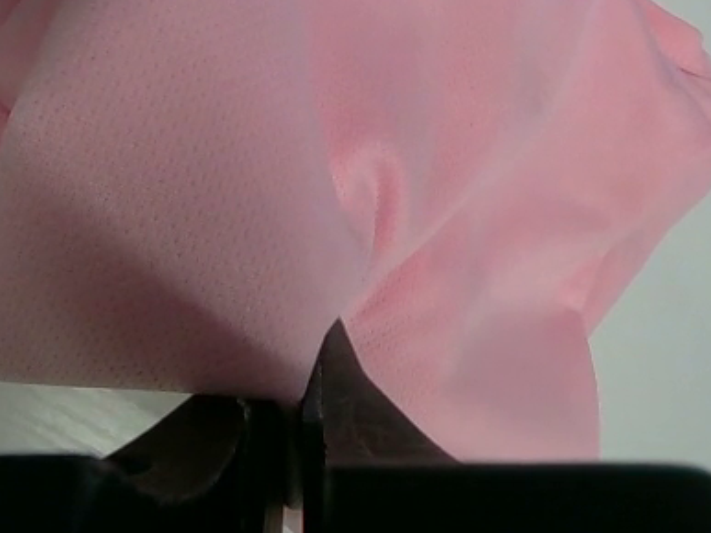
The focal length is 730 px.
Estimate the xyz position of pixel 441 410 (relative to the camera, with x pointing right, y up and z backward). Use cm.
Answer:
(2.4, -4.1, -21.1)

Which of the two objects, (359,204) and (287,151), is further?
(359,204)

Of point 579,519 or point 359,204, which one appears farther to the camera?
point 359,204

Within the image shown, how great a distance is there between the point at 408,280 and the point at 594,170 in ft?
0.247

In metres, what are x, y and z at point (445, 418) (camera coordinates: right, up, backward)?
(0.026, -0.043, -0.213)

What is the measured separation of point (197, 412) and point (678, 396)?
0.895 ft

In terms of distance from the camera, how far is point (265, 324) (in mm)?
105

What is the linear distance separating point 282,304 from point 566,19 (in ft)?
0.463

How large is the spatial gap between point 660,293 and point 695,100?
3.21 inches

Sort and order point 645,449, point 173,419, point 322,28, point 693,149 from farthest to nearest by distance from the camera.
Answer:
point 645,449 → point 693,149 → point 322,28 → point 173,419

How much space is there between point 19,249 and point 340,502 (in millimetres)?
82

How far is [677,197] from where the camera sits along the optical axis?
10.00 inches

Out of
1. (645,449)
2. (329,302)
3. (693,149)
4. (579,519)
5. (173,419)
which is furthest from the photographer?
(645,449)

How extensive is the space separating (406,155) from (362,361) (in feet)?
0.185

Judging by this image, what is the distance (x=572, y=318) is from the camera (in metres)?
0.243

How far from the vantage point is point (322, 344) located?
119 millimetres

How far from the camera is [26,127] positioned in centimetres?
9.4

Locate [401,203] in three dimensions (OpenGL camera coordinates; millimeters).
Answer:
(10, 15, -168)

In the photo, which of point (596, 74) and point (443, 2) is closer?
point (443, 2)

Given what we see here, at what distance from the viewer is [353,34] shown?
157 mm

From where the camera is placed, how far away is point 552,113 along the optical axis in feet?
0.680

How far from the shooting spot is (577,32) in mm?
207

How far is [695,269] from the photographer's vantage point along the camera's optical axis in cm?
29.9
